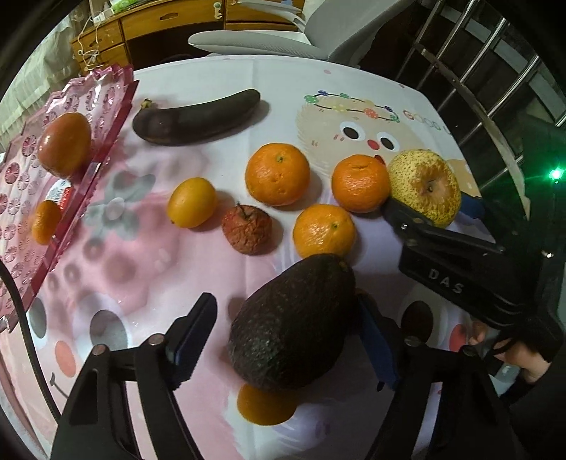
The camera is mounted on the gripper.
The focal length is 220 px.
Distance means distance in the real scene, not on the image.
The distance from pixel 289,237 to pixel 341,102 is 19 cm.
Pixel 355,383 lies at a distance from pixel 177,155 of about 24 cm.
Pixel 289,237 sits 16 cm from the camera.
